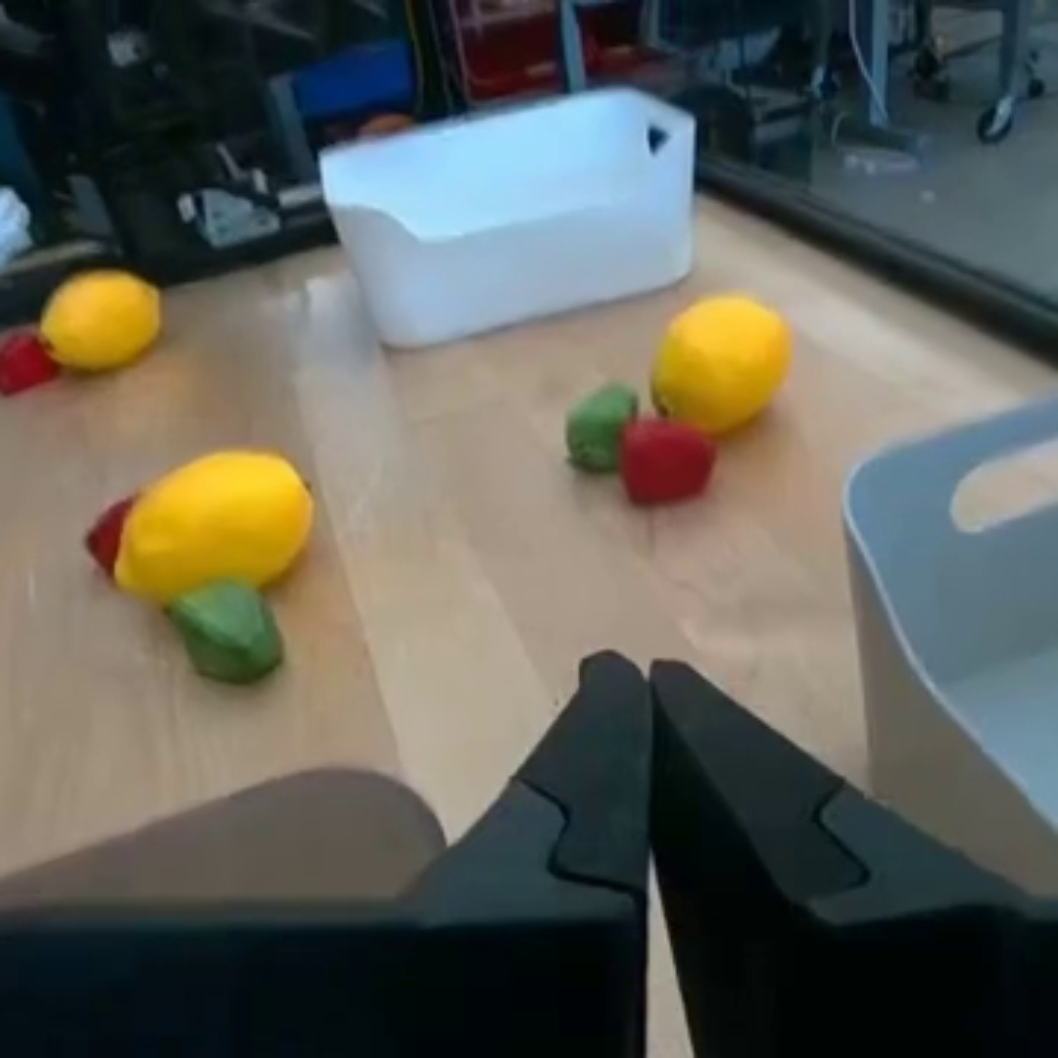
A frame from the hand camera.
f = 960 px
Query: Could you check if the yellow lemon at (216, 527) is to the left or right of the red pepper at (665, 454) in this image?
Result: left
Query: Quick one: is the yellow lemon farther from the lens than the white basket at (489, 230), or closer?
Result: closer
Query: What horizontal direction, left or right, takes the red pepper to the white basket at (489, 230) in this picture?
Result: left
Query: In the frame, which way do you look from the red pepper to find the white basket at (489, 230): down or up?
Result: up
Query: Is the red pepper narrow enough for a parallel gripper with a 2 cm stroke? (yes/no)
Result: No
